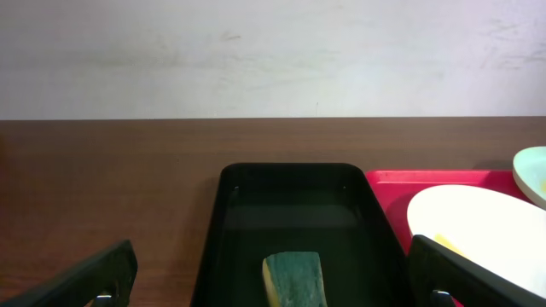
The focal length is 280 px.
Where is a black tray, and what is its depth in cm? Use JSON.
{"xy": [293, 207], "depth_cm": 36.5}
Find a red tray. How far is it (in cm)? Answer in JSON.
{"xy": [397, 184], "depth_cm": 41.2}
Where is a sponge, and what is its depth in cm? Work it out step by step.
Location: (291, 268)
Opposite edges: (264, 279), (322, 279)
Size in pixels = 322 - 264 = 58 px
Actual size: about 5.2 cm
Distance from the camera = focal length * actual size / size in pixels = 280 * 5.2 / 58 = 25.1 cm
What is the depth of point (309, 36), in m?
0.55
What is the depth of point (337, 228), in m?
0.33
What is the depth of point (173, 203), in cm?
37.3
